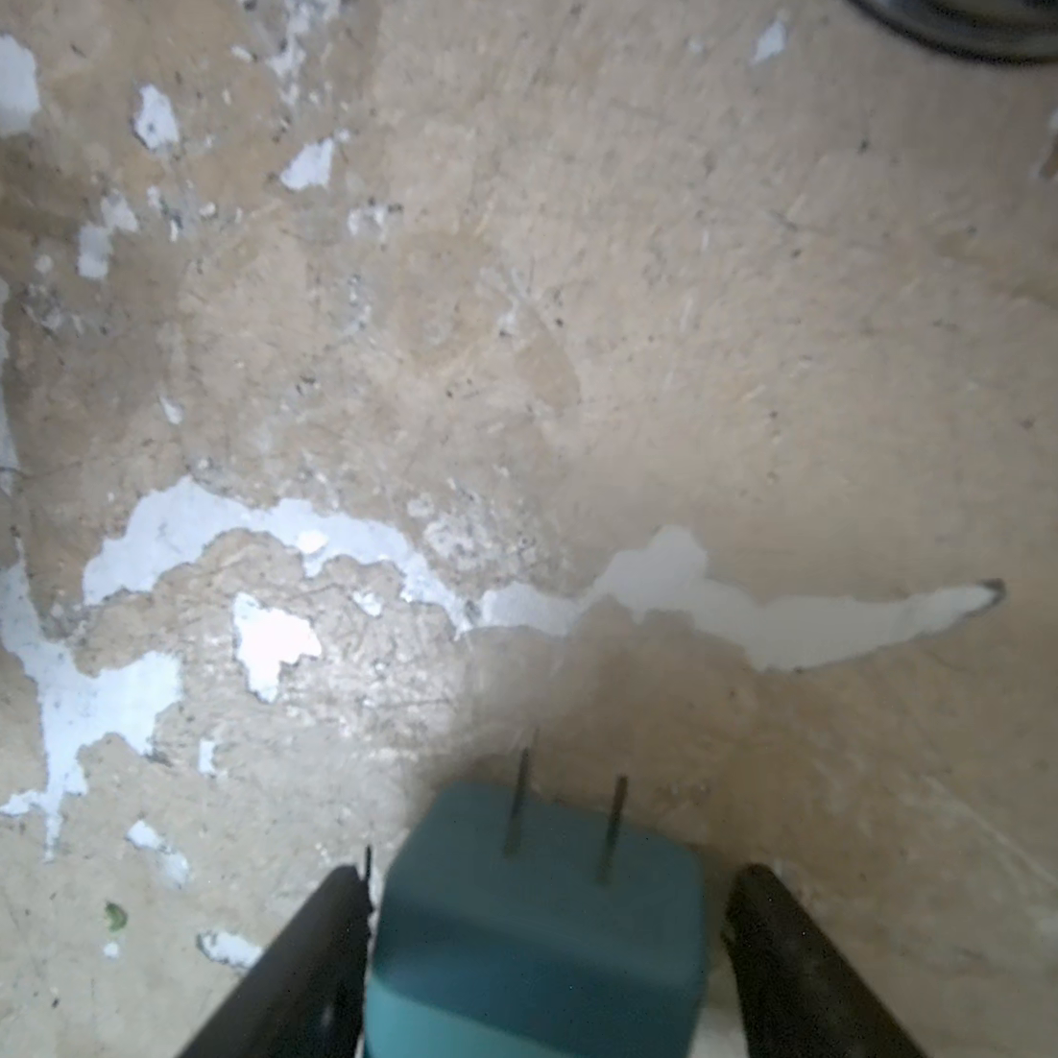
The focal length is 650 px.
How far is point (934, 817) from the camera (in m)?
0.092
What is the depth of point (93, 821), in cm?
11.9
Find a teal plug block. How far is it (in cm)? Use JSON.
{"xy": [535, 985], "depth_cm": 7.6}
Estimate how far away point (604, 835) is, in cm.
9.5
